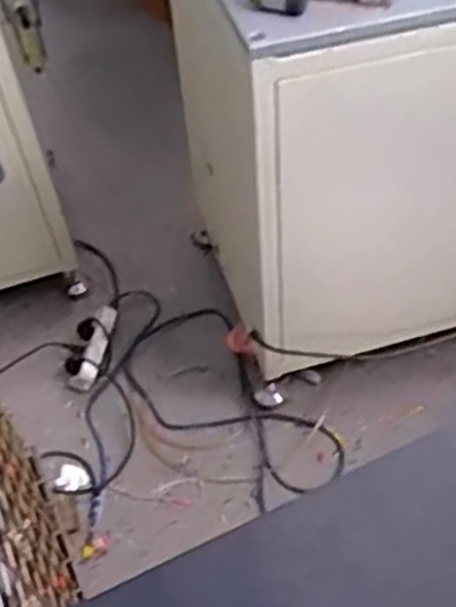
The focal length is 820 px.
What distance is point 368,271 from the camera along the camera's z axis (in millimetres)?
1341

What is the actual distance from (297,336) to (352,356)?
15.4 centimetres

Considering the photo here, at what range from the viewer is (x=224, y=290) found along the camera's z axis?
1.760m

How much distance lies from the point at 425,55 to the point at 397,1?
0.077 metres

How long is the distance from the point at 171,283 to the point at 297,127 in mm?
846

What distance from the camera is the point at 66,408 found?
1609 millimetres

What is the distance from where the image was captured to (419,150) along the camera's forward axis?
3.898 ft

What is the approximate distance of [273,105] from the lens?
104.8 centimetres

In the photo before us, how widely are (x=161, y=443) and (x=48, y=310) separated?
1.500 ft

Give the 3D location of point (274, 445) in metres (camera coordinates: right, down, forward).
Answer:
(0.087, 0.263, 1.513)

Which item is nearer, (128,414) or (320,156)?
(320,156)

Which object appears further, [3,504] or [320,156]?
[320,156]

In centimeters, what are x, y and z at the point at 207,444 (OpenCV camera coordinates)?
(-3.7, 26.1, 151.8)

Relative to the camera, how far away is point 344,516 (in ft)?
1.776

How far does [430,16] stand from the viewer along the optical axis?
103.5 centimetres

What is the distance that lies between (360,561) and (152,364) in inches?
46.28

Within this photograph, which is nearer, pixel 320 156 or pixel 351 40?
pixel 351 40

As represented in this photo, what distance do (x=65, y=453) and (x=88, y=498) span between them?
124 millimetres

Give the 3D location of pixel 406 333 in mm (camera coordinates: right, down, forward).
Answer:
(326, 55, 1491)

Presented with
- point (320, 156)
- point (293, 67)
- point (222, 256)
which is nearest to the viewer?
point (293, 67)

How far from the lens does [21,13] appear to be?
143.6cm

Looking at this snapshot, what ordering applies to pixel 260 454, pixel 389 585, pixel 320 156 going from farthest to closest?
pixel 260 454 → pixel 320 156 → pixel 389 585

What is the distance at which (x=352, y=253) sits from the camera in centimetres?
130.6
